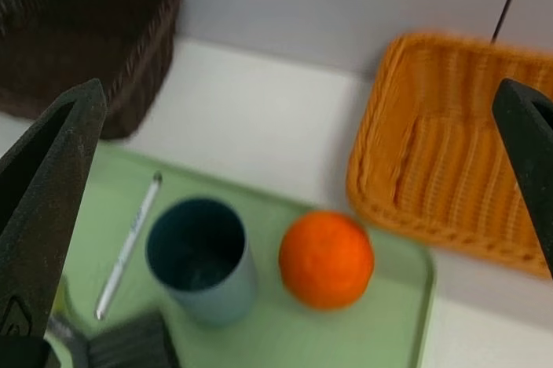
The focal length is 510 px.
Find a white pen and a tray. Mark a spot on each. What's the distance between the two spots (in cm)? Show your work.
White pen: pixel (111, 286), depth ~ 44.3 cm
Tray: pixel (296, 347), depth ~ 40.4 cm
Gap across the image ~ 16.2 cm
Depth gap = 44.3 - 40.4 = 3.9 cm
Distance = sqrt(gap across the image**2 + depth gap**2) = sqrt(16.2**2 + 3.9**2) = 16.7 cm
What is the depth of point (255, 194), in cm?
48.2
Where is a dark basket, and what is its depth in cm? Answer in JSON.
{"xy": [31, 19], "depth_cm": 64.6}
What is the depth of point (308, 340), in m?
0.41
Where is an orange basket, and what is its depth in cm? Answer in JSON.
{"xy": [432, 186], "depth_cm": 46.6}
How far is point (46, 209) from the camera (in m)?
0.09
